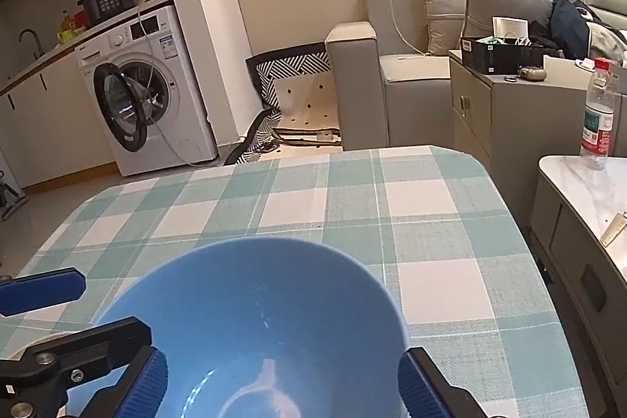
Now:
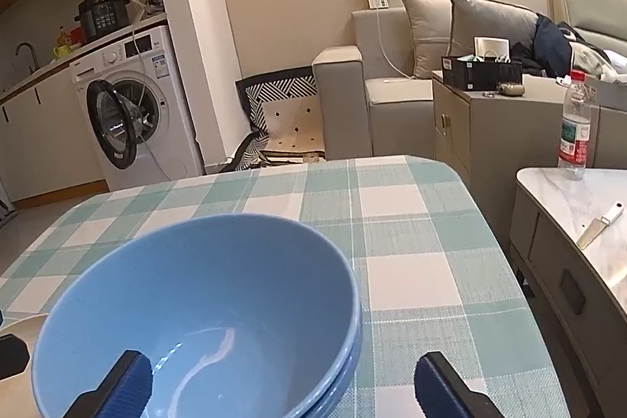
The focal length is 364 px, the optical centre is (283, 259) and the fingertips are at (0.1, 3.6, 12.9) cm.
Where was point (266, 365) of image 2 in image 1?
[305, 391]
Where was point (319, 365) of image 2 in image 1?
[363, 394]
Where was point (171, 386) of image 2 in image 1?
[210, 416]
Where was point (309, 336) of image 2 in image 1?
[349, 365]
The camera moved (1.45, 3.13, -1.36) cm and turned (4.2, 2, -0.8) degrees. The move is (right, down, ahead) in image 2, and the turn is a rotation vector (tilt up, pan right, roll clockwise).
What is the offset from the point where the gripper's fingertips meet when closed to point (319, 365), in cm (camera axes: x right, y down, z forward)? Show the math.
Match in image 1: (363, 394)
Lens distortion: too large to triangulate
Depth ~ 18.3 cm
Right of the camera ~ 1.9 cm
Down from the camera ~ 5.5 cm
Offset = (right, down, depth) - fingertips = (1.9, 5.5, 18.3) - (0.1, 3.6, 12.9) = (1.8, 1.9, 5.4) cm
Is that point where the fingertips would close? no
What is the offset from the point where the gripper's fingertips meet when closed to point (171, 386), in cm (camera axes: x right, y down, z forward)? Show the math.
Match in image 1: (210, 416)
Lens distortion: large, but it mostly cancels out here
Corrected for the turn = (210, 416) rotated by (-4.2, -2, 0.8) degrees = (191, 449)
Parallax in y = 449 - 386 = 63 px
Pixels from centre = 449 - 259 = 190 px
Depth = (focal length * move down - pixels from centre * move ahead) / parallax = (364 * 3.13 - 190 * (-1.36)) / 63 = (1139.32 - (-258.4)) / 63 = 1397.72 / 63 = 22.2 cm
Right of the camera ~ -7.4 cm
Down from the camera ~ 8.4 cm
Offset = (right, down, depth) - fingertips = (-7.4, 8.4, 22.2) - (0.1, 3.6, 12.9) = (-7.5, 4.8, 9.3) cm
Is that point where the fingertips would close? no
